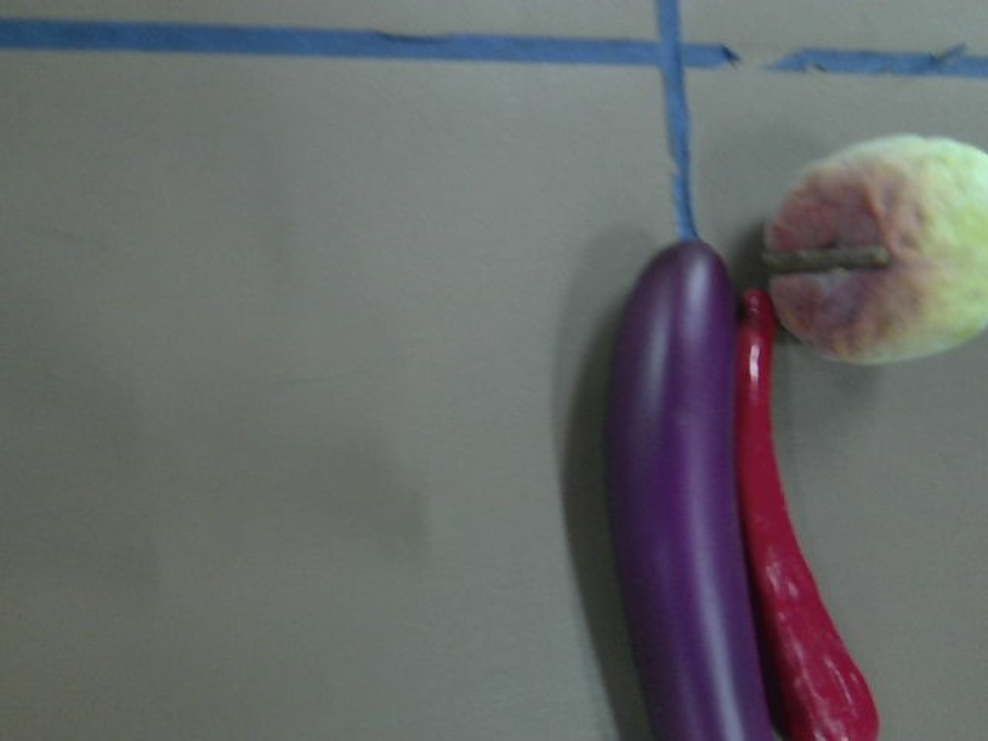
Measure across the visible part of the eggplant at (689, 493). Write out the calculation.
True size ≈ 4.1 cm
Edges: (608, 501), (735, 490)
Size in the image = √((735 − 608)² + (501 − 490)²) = 127 px
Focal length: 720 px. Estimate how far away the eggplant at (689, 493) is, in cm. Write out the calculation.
Depth = focal length × true size / size in the image = 720 × 4.1 / 127 = 23.2 cm
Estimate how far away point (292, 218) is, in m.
0.234
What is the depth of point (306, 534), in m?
0.229
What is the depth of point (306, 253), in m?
0.235
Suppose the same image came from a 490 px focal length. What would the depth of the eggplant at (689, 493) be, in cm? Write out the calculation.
Depth = focal length × true size / size in the image = 490 × 4.1 / 127 = 15.8 cm
